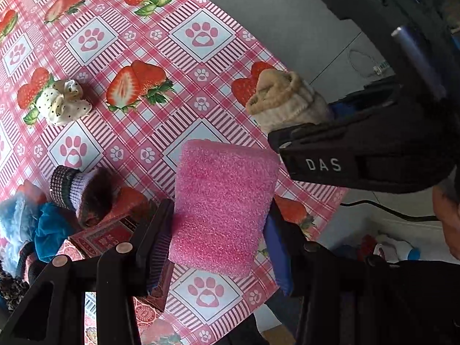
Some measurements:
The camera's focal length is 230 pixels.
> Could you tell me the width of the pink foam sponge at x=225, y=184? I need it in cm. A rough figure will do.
4 centimetres
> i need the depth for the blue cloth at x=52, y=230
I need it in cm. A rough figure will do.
20 centimetres
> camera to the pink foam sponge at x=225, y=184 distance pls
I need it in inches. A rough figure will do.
4 inches
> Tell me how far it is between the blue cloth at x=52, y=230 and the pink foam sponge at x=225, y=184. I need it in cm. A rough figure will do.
23 centimetres
